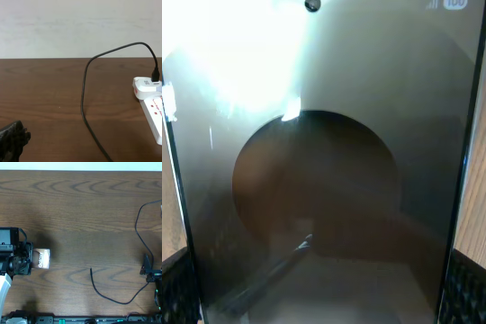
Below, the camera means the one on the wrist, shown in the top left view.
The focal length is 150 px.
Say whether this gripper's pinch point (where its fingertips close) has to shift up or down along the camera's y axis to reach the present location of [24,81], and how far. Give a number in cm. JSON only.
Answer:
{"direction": "up", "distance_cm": 3.4}

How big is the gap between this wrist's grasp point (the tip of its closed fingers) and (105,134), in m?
0.20

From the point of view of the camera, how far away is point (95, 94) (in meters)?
0.39

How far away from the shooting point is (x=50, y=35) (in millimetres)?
583

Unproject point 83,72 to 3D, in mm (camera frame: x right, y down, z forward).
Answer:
(8, -30, 502)

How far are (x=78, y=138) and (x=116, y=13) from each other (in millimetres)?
450

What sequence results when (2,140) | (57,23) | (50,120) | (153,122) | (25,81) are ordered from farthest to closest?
(57,23) → (25,81) → (50,120) → (153,122) → (2,140)

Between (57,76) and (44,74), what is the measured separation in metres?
0.05

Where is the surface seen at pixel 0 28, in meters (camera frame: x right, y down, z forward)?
(-0.306, -0.201, 0.586)

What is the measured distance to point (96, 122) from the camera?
0.31m

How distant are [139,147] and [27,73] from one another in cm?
42.3

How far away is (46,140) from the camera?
28.1cm

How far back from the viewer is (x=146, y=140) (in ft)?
0.85

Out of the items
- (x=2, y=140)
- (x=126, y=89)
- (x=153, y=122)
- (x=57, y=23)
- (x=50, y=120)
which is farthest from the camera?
(x=57, y=23)

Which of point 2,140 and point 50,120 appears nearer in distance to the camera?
point 2,140

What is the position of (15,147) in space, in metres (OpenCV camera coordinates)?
(-0.035, 0.036, 0.082)

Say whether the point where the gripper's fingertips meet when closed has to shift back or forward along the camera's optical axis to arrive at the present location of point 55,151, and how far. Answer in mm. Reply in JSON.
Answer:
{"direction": "forward", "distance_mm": 167}

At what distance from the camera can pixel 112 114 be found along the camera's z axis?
0.32m

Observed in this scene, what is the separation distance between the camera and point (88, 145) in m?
0.26

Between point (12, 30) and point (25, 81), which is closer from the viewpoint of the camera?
point (25, 81)

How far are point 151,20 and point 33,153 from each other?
556 millimetres

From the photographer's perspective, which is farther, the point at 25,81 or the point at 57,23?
the point at 57,23

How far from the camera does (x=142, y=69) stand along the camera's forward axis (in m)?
0.49

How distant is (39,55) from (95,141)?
46.6 centimetres

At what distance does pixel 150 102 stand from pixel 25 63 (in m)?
0.48

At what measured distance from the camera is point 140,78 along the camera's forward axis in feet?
1.13

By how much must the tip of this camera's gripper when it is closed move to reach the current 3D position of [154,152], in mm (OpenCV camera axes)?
(118, 88, 145)
